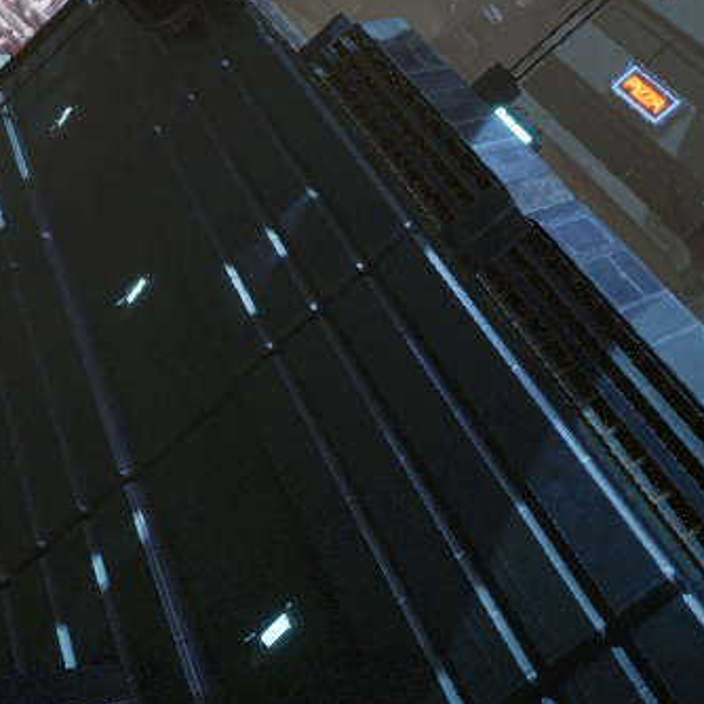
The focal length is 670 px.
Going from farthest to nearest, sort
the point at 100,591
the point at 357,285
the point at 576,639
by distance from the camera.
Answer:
1. the point at 100,591
2. the point at 357,285
3. the point at 576,639

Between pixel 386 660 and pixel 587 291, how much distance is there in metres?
5.27

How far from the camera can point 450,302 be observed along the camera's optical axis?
915 centimetres

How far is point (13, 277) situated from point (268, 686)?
994 cm

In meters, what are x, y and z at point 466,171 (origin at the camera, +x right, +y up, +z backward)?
(1.87, 2.86, -10.49)

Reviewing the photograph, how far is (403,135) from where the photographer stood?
36.5ft

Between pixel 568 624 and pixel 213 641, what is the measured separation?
5.11 m

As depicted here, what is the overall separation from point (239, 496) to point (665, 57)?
1820 centimetres

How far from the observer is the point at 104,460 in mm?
11858

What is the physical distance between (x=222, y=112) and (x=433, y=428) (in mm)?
7759

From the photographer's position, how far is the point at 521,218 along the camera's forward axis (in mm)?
9422

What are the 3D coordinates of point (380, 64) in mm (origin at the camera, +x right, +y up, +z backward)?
(592, 5188, -12160)

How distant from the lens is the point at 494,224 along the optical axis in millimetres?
9642

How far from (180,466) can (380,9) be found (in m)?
33.2

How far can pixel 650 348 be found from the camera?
7.95 metres

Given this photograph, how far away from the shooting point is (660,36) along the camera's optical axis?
1958cm

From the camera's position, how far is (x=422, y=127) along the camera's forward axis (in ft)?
36.2

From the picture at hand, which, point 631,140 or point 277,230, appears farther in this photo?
point 631,140

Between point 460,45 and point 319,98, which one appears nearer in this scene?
point 319,98

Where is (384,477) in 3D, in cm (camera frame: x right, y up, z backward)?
(49, -163, -890)

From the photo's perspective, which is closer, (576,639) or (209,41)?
(576,639)

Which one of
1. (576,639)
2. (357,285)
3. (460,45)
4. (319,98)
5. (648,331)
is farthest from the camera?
(460,45)

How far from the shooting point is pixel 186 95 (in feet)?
45.5
